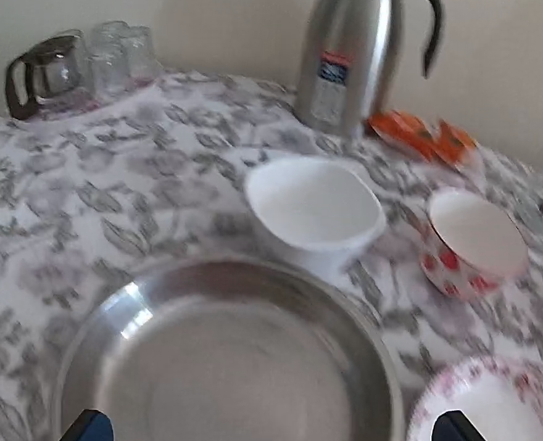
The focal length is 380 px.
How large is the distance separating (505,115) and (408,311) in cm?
46.7

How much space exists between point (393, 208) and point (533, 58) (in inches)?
16.08

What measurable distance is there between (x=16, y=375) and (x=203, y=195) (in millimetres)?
249

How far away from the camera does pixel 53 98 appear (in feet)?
1.683

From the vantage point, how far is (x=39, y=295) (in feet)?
0.939

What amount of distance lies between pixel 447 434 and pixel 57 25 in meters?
0.865

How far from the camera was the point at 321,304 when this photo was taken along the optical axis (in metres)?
0.281

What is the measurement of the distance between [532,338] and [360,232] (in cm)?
21.4

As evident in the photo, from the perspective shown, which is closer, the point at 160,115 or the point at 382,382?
the point at 382,382

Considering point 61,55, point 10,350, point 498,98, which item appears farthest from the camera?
point 498,98

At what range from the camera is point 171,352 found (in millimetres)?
264

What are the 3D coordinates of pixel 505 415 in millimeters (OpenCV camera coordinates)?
(198, 150, 240)

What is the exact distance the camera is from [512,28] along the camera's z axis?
464 millimetres

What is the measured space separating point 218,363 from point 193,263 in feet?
0.257

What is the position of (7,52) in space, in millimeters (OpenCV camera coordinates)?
(-590, -430, 660)

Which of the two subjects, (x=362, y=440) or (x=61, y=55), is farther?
(x=61, y=55)

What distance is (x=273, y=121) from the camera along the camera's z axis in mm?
519

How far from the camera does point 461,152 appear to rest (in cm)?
46.9

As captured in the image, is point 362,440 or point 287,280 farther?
point 287,280

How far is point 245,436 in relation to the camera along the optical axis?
22.4 centimetres

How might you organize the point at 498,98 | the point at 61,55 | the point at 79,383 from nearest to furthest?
1. the point at 79,383
2. the point at 61,55
3. the point at 498,98

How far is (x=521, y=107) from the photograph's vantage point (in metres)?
0.539

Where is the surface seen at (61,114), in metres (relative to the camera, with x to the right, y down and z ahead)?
(-0.319, -0.182, 0.512)
